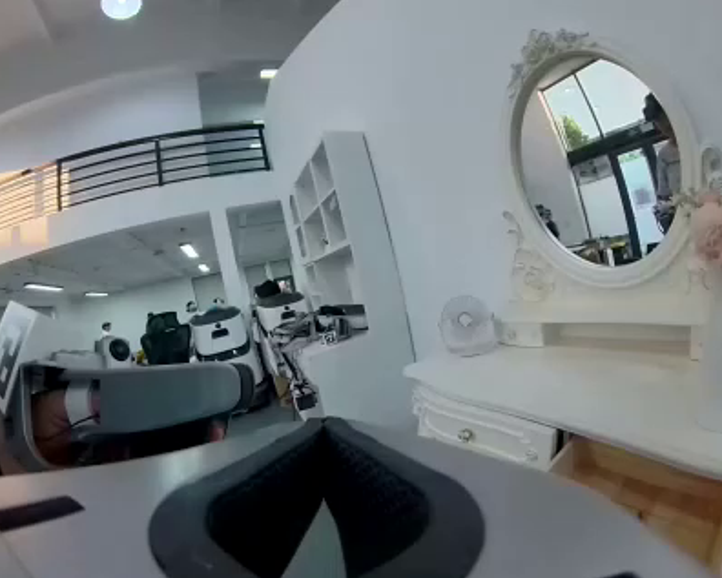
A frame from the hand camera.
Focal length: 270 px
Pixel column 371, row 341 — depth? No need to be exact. 150 cm
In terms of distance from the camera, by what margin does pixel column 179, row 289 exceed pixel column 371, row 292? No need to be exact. 316 cm
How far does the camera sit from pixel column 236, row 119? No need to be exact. 356 cm
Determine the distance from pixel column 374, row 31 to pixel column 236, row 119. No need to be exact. 341 cm
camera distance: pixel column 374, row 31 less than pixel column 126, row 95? Yes
